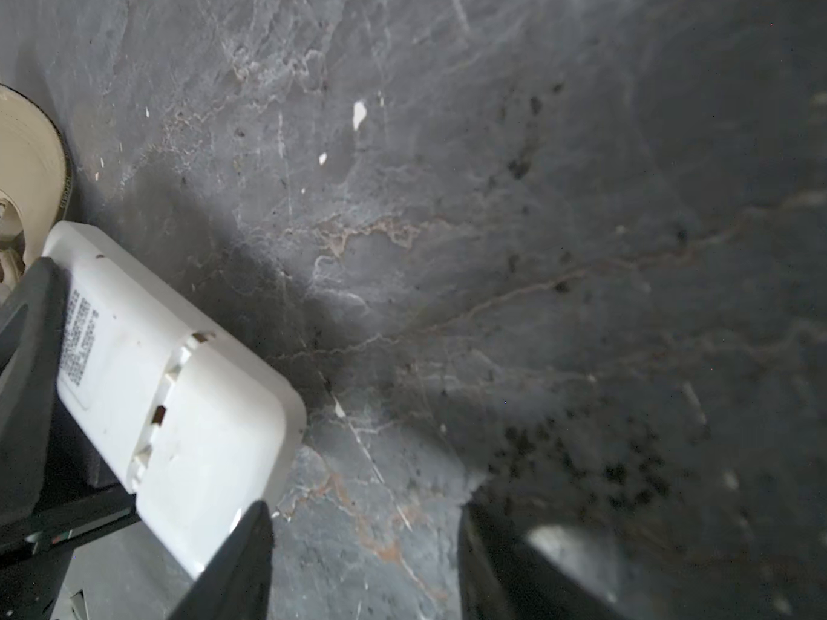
**Question:** fingertips to the white oblong plastic remote control at (187, 403), forward component along the approach axis only?
**Answer:** 1.0 inches

**Question:** Which way and how far, horizontally and vertically, to line the fingers up with the white oblong plastic remote control at (187, 403)?
**Answer:** 1.9 inches to the left / 0.4 inches up

